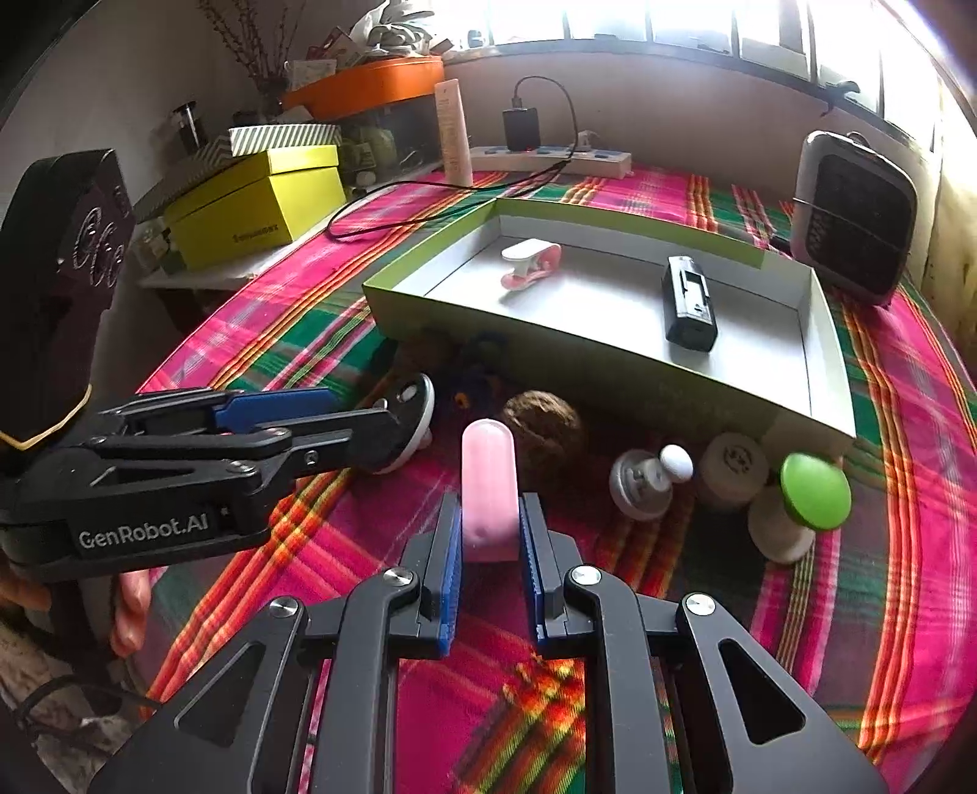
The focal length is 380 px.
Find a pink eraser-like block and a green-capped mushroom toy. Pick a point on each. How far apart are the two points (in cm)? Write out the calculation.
Pink eraser-like block: pixel (490, 491), depth ≈ 11.6 cm
Green-capped mushroom toy: pixel (781, 519), depth ≈ 10.1 cm
Offset in the image plane ≈ 10.7 cm
Depth offset = 11.6 - 10.1 = 1.5 cm
Distance = √(offset in the image plane² + depth offset²) = √(10.7² + 1.5²) = 10.8 cm
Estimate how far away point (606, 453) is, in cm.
14.4
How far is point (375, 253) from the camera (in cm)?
30.7
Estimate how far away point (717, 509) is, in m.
0.118
